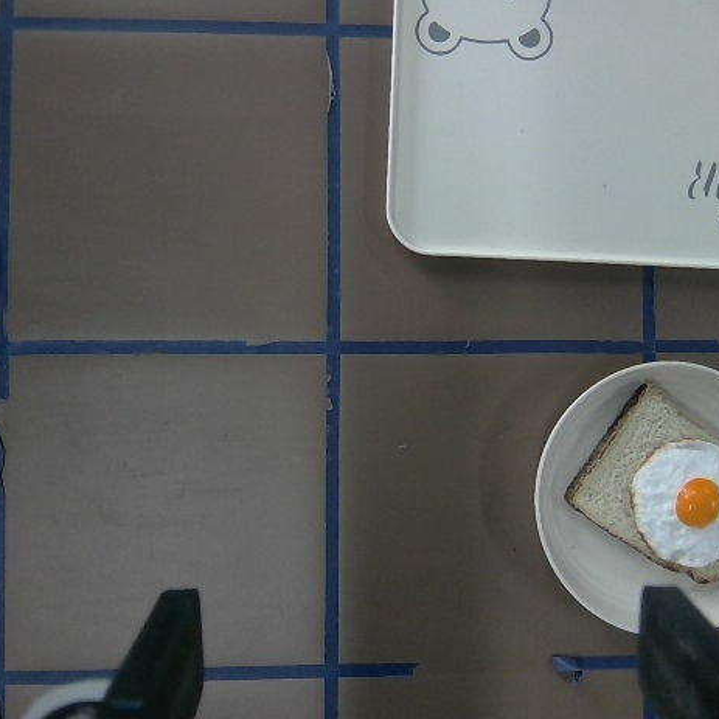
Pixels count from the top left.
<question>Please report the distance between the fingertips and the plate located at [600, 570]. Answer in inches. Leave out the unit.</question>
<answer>16.5</answer>
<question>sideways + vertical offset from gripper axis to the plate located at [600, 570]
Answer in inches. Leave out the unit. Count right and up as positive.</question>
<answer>6.4, -5.8</answer>
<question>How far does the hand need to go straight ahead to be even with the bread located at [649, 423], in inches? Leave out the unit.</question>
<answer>14.3</answer>
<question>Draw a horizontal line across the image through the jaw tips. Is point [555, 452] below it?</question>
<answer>no</answer>
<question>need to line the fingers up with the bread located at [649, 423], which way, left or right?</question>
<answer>right</answer>
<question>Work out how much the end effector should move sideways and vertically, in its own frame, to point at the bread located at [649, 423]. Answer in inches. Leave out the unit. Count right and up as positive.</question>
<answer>7.7, -1.5</answer>
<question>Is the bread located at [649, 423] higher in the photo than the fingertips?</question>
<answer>yes</answer>
